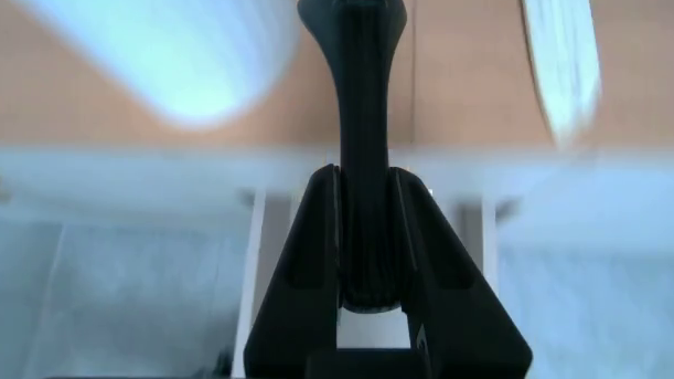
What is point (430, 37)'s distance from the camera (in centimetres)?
29.4

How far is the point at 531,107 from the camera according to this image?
0.868ft

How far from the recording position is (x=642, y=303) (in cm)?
91.7

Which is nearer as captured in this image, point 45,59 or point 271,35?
point 271,35

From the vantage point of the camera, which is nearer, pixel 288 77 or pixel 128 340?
pixel 288 77

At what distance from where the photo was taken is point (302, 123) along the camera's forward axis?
28.8 centimetres

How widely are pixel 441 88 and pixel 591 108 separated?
10.9 cm

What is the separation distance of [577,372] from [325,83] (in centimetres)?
101.5

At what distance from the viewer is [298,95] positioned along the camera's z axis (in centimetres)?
29.5

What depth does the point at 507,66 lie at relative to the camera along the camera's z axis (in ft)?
0.90

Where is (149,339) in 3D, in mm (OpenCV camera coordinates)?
(-577, 463, 1095)

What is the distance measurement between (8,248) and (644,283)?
1790mm

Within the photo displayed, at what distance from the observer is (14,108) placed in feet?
1.11

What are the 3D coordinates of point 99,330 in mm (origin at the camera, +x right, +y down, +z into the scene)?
(-750, 448, 1124)

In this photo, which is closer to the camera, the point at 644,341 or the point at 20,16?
the point at 20,16

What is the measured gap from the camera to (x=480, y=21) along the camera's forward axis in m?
0.29

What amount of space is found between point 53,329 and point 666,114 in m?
1.54

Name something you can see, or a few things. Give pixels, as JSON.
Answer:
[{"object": "black handle", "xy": [362, 66]}]
